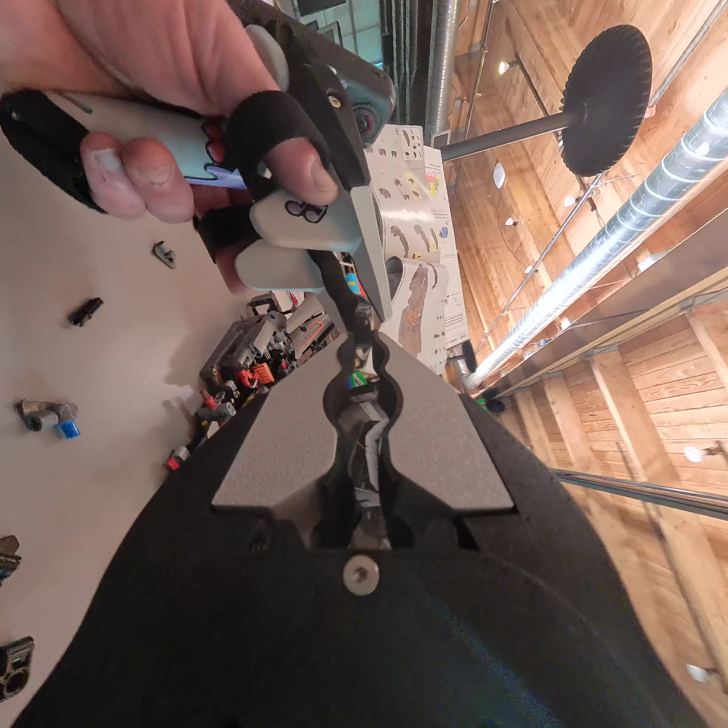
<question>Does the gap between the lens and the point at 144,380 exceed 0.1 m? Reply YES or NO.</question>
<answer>YES</answer>
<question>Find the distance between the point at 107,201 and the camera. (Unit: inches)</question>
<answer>Roughly 4.9 in</answer>
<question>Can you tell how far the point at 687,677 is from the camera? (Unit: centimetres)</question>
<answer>Roughly 345.5 cm</answer>
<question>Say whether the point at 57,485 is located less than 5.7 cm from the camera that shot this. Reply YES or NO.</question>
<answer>NO</answer>
